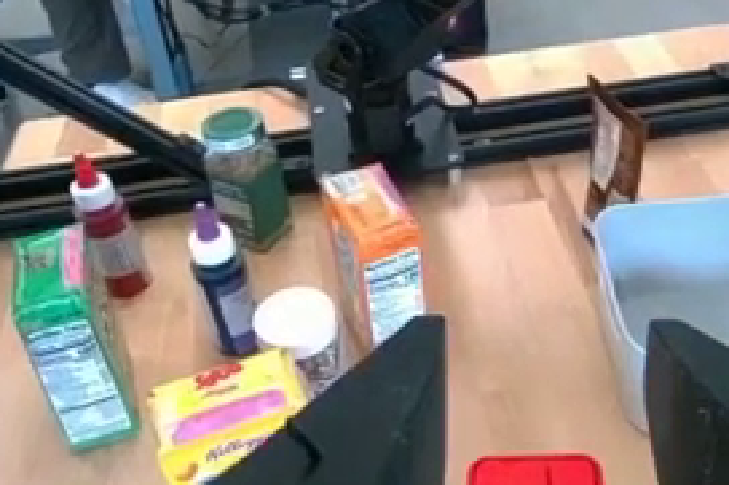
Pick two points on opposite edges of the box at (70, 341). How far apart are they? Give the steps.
True size ≈ 13.4 cm
Edges: (38, 234), (101, 442)
Size in the image = sqrt((101 - 38)^2 + (442 - 234)^2) = 217 px
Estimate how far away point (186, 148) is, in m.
0.71
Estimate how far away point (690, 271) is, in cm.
61.4
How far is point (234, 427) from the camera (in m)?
0.41
